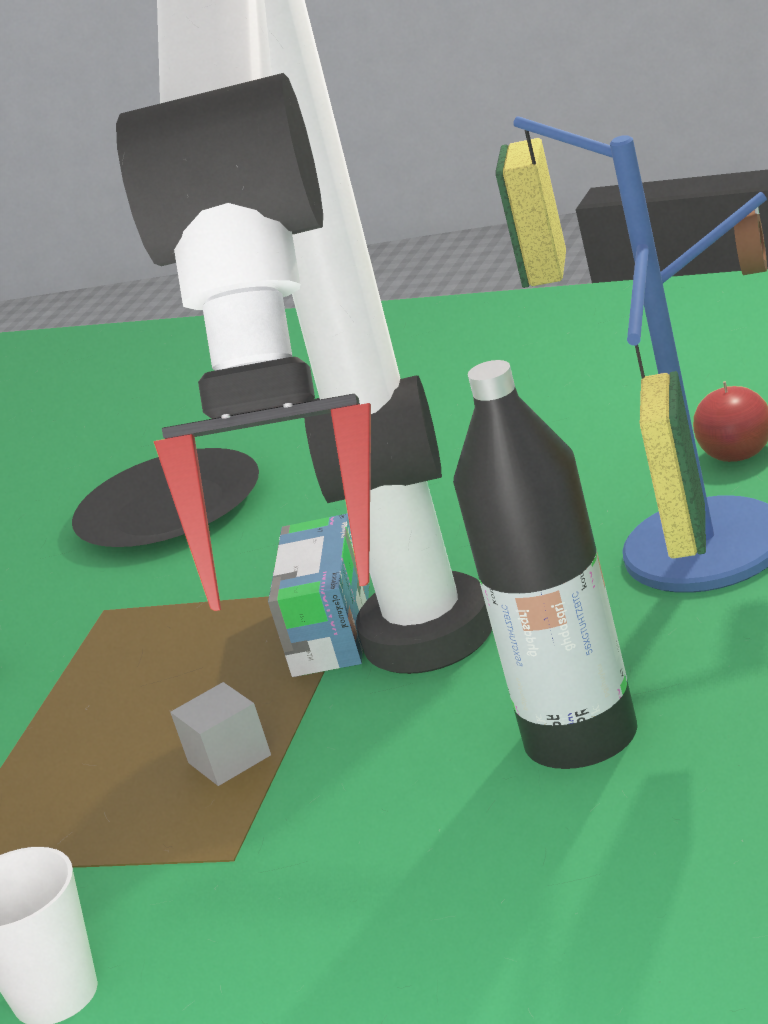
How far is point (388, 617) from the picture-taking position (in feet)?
5.781

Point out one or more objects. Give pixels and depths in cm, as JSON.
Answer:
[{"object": "cup", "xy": [43, 940], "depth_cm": 143.3}]

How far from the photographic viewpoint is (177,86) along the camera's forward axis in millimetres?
1184

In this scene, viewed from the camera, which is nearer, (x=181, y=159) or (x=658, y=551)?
(x=181, y=159)

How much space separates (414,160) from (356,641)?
3.583 meters

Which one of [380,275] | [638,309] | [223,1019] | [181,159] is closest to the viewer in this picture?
[181,159]

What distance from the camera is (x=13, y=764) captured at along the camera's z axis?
1782mm

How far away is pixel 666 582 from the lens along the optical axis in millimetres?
1757

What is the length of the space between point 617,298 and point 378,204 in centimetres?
304.6

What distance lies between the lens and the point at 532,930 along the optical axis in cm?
143.1

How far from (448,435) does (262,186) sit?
1014 mm

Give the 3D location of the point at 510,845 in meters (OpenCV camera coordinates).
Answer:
(0.090, 0.238, 1.519)

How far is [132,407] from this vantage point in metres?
2.393

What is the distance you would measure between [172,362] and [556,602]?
3.483 feet

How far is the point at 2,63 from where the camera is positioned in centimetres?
533.8

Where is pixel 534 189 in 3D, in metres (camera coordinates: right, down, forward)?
(0.121, -0.259, 1.713)

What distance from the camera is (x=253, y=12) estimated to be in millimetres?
1246

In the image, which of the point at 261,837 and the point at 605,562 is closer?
the point at 261,837
